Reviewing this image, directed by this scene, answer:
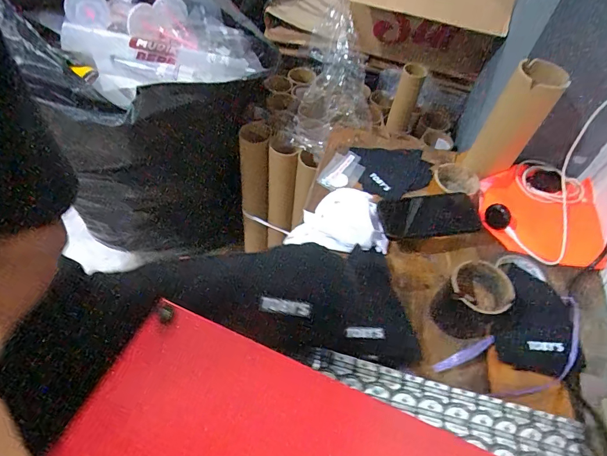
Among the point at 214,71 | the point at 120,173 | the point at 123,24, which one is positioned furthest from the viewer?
the point at 123,24

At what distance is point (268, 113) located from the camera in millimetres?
1028

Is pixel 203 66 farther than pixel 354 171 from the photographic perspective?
Yes

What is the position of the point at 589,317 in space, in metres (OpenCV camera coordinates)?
(0.490, 0.153, 0.651)

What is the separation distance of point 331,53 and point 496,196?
674 mm

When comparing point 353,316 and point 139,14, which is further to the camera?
point 139,14

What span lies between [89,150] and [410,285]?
30.36 inches

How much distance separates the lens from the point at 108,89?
35.38 inches

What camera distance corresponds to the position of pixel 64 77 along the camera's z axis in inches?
34.59

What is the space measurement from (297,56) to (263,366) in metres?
1.31

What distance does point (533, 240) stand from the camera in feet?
2.84

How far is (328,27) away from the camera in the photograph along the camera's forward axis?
1.22 meters

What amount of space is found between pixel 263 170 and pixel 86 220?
0.47 meters

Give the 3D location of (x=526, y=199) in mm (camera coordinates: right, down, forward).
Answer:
(473, -60, 806)

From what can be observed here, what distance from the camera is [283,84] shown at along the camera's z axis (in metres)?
1.21

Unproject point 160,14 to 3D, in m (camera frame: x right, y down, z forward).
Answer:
(-0.433, -0.646, 1.148)

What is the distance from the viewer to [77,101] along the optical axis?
2.816 feet

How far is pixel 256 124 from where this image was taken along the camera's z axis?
3.383ft

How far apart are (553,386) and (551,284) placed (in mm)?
186

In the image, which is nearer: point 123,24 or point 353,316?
point 353,316

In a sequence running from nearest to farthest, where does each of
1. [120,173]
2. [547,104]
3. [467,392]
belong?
[467,392], [547,104], [120,173]

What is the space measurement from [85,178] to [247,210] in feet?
1.56

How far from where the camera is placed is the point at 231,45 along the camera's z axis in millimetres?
1141
